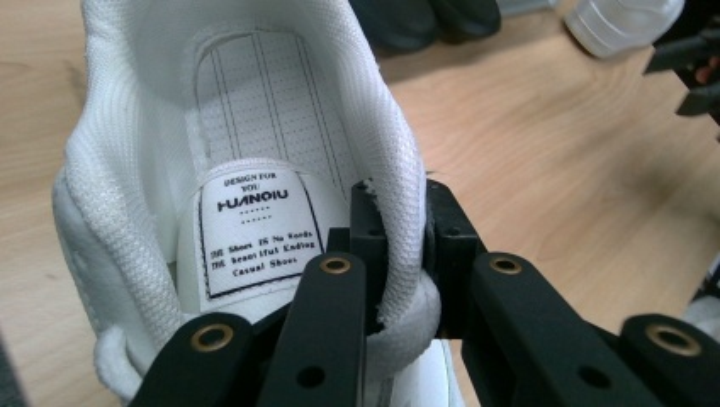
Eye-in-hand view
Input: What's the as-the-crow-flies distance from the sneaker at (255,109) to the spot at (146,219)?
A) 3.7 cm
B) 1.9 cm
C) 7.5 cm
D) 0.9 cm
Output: C) 7.5 cm
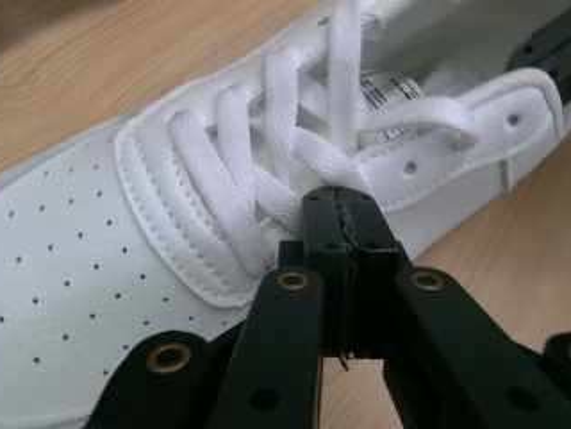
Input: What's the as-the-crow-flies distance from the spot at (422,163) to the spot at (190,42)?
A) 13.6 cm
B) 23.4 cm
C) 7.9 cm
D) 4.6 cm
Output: A) 13.6 cm
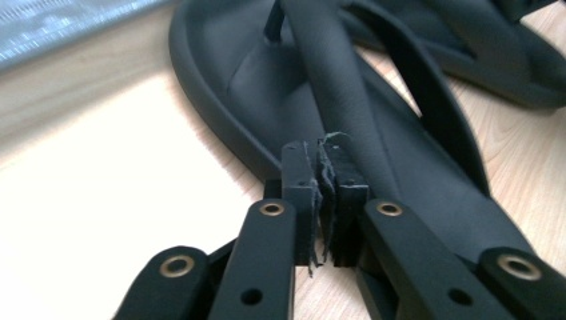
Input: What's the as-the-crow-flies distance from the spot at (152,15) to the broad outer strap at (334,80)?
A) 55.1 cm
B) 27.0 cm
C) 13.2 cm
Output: C) 13.2 cm
